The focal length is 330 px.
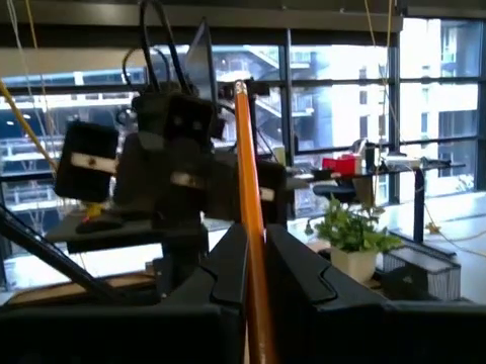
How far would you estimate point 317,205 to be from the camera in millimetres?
3935

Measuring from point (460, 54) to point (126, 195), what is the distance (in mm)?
5229

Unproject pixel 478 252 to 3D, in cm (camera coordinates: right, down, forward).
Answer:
(198.0, 60.2, 285.9)

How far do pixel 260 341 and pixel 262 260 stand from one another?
21 mm

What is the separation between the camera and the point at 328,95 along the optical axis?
390.0 cm

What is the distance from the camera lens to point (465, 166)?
4650 millimetres

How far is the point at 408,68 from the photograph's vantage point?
13.566 ft

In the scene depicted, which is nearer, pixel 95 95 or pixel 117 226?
pixel 117 226

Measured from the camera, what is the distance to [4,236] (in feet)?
1.683

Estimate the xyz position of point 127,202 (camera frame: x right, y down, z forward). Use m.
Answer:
(-0.086, 0.015, 0.243)

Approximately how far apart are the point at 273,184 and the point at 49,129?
11.076ft

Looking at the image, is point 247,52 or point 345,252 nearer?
point 345,252

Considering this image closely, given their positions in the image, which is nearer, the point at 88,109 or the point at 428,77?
the point at 88,109

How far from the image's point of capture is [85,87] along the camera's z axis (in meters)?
3.057

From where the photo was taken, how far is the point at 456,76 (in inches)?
171.33

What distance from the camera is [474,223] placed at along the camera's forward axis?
3609 mm

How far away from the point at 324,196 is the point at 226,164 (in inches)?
139.77
